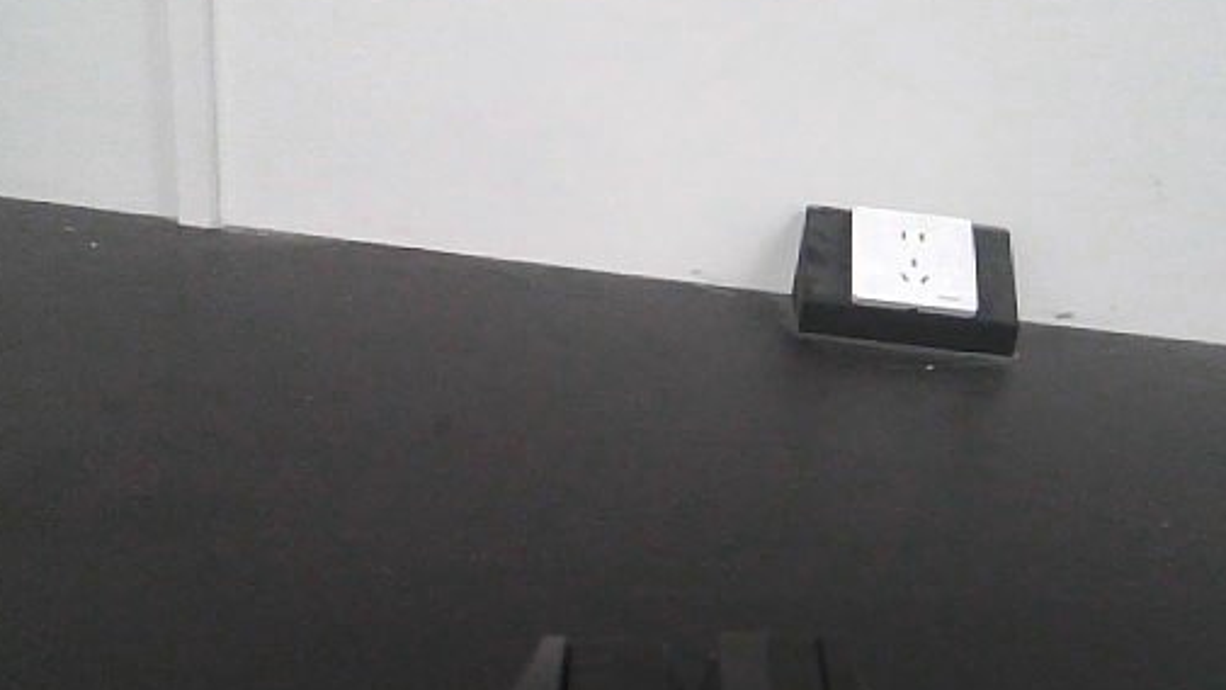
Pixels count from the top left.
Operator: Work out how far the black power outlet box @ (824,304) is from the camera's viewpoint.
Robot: 0.792 meters
